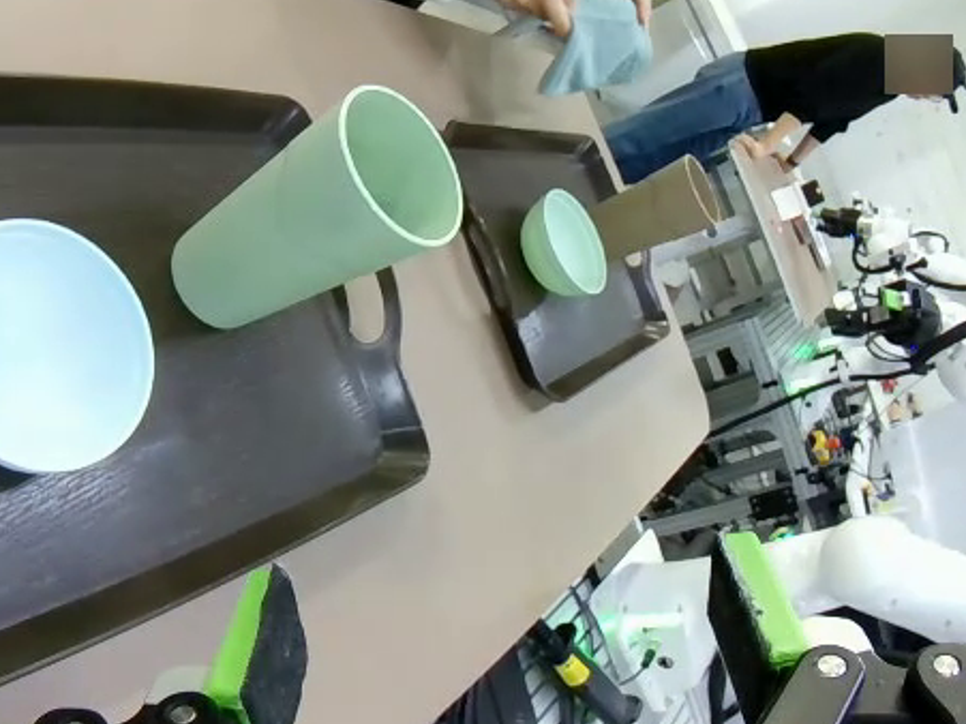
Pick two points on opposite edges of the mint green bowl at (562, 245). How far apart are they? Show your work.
Actual span ≈ 11.2 cm
Edges: (539, 201), (586, 295)
Apparent span = sqrt((586 - 539)^2 + (295 - 201)^2) = 105 px
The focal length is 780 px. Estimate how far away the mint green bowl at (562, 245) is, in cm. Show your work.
Depth = focal length * actual span / apparent span = 780 * 11.2 / 105 = 83.2 cm
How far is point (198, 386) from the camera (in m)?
0.448
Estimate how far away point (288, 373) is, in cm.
51.8
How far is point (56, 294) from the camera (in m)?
0.339
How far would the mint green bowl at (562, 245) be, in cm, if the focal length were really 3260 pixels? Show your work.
Depth = focal length * actual span / apparent span = 3260 * 11.2 / 105 = 347.7 cm
